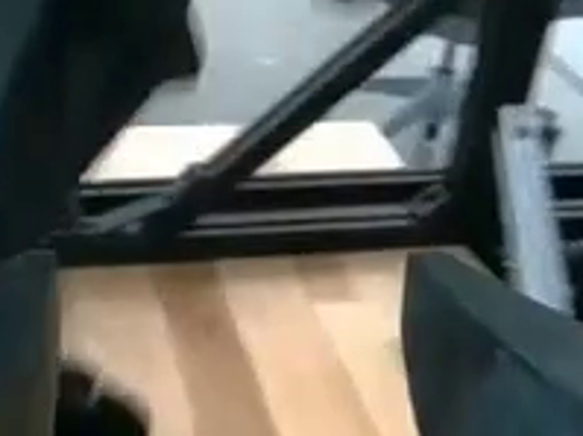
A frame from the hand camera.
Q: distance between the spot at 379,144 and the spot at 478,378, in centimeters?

~71.2 cm

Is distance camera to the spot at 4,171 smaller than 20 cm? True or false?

True

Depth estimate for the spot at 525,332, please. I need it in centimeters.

~8.7 cm

